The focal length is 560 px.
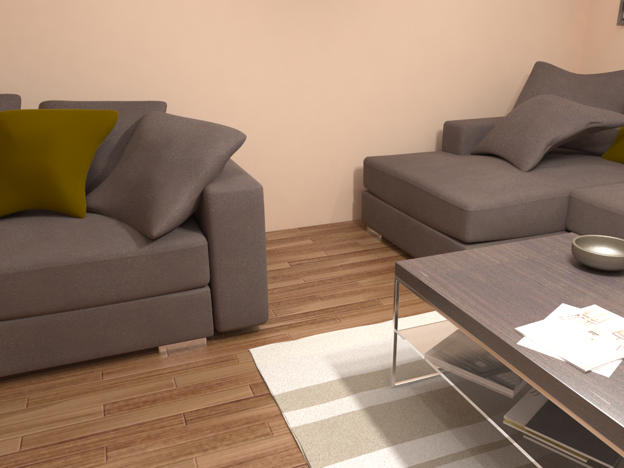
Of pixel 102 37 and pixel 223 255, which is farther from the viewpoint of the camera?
pixel 102 37

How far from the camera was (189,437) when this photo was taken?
2.03 metres

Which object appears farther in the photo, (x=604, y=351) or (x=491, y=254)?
(x=491, y=254)

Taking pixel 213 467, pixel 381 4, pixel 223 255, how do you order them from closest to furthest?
pixel 213 467
pixel 223 255
pixel 381 4

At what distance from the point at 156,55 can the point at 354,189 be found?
1702 millimetres

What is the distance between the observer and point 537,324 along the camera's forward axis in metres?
1.64

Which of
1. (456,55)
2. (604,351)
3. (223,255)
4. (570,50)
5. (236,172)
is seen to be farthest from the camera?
(570,50)

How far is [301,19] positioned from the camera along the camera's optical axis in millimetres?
3744

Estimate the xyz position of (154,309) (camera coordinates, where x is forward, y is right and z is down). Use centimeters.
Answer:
(246, -69, 33)

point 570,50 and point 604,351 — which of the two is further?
point 570,50

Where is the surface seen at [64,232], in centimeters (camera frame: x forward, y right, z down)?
(244, -108, -1)

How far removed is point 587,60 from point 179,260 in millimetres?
3895

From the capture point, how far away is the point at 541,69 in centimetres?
397

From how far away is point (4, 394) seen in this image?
7.51ft

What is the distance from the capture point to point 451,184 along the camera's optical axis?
318 centimetres

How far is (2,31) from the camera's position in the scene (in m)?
3.16

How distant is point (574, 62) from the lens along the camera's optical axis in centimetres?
466

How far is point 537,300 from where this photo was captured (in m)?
1.80

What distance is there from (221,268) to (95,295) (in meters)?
0.54

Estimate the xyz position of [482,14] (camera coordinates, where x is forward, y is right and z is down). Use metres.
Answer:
(4.21, 1.27, -1.64)

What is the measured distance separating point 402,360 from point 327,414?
50cm

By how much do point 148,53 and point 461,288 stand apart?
8.34 feet

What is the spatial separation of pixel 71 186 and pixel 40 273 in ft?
1.71
